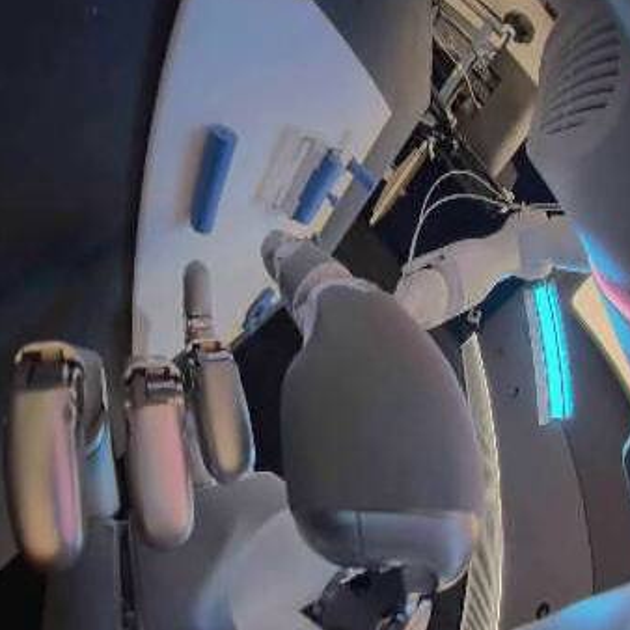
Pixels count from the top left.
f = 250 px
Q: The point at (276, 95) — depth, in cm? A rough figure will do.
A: 13cm
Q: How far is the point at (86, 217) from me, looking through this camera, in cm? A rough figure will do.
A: 7cm
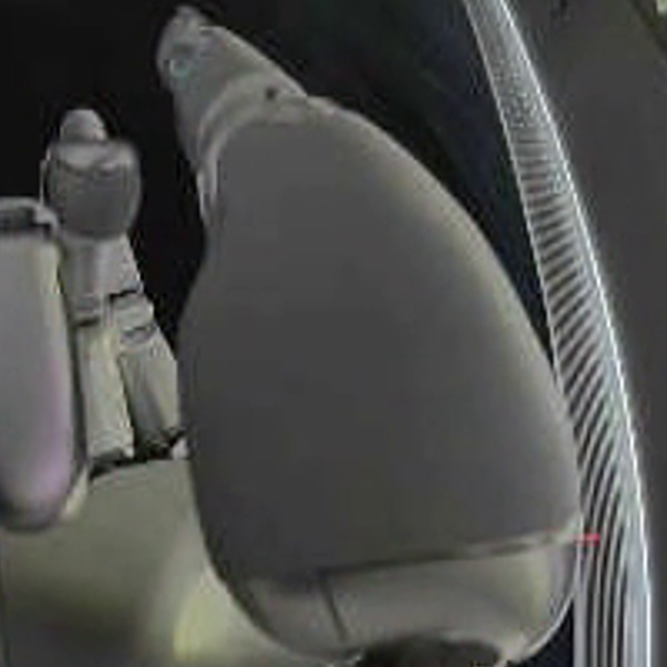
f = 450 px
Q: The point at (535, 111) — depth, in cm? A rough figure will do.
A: 206cm
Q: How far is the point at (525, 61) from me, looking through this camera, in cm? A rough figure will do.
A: 212cm
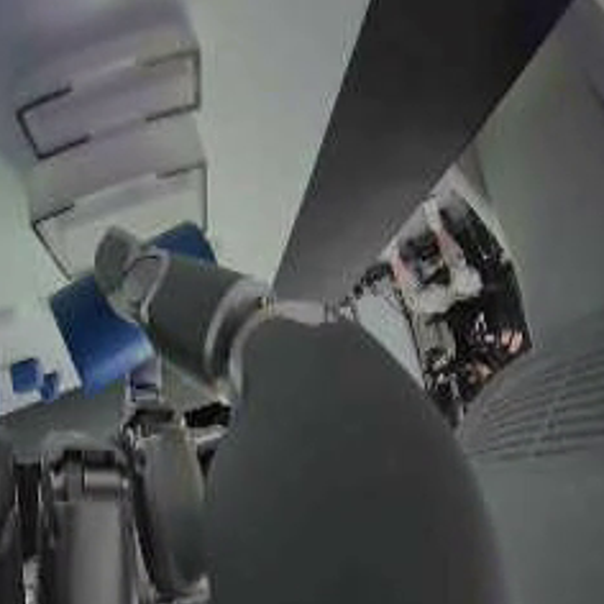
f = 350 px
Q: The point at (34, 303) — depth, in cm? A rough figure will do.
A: 16cm
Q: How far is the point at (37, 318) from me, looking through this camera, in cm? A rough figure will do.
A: 17cm
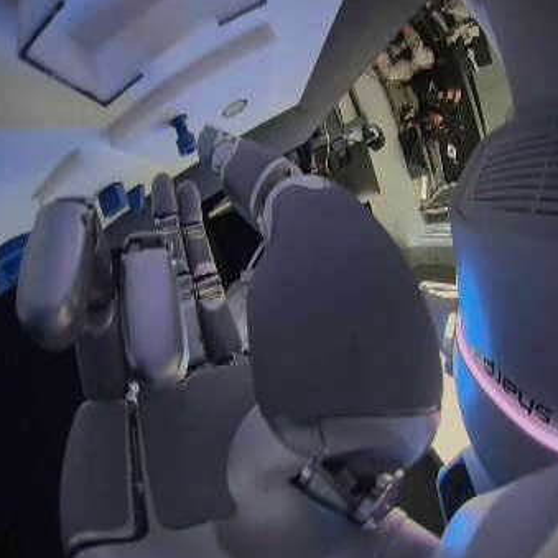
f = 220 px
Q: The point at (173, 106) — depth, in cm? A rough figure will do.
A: 10cm
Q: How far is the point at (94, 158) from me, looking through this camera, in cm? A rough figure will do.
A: 10cm
